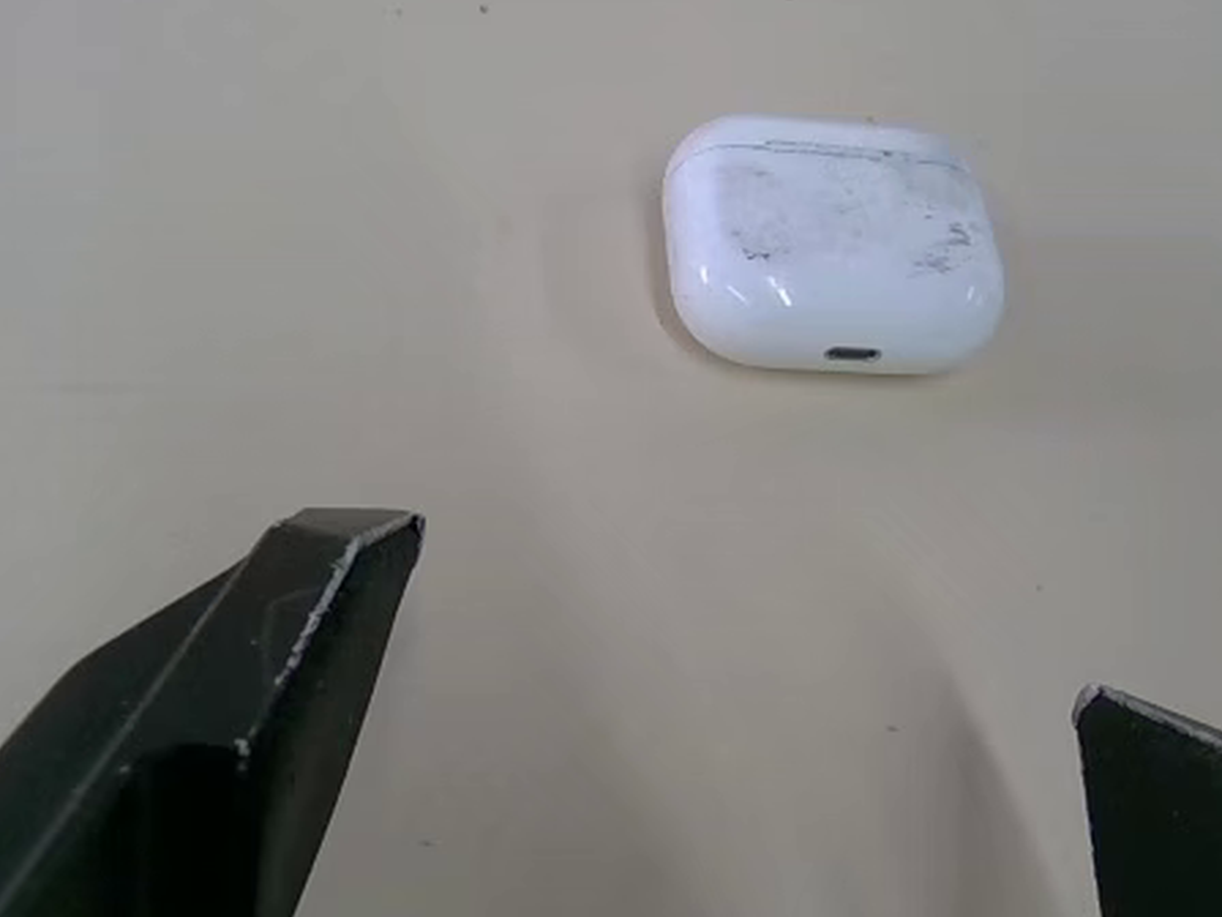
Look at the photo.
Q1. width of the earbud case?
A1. 1.8in

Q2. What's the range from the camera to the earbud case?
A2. 5.5in

